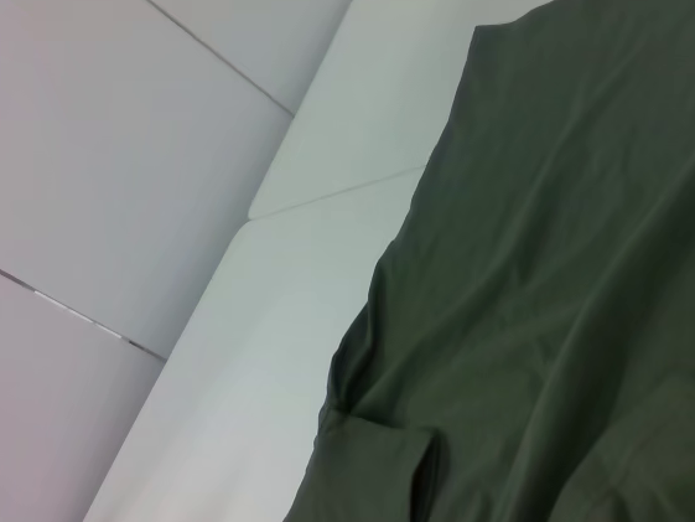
Prompt: Measure how far the point at [348, 404] and the point at [591, 19] are from each other. Answer in cm. Leave out the unit.
Response: 34.9

Prompt: I need the actual distance from the point at [675, 429] to the point at [341, 160], not the on-screen one. Answer in cm. Leave out the unit.
Response: 55.7

Prompt: Give me the depth of the point at [341, 160]. Answer in cm. Leave out the unit.
Response: 83.8

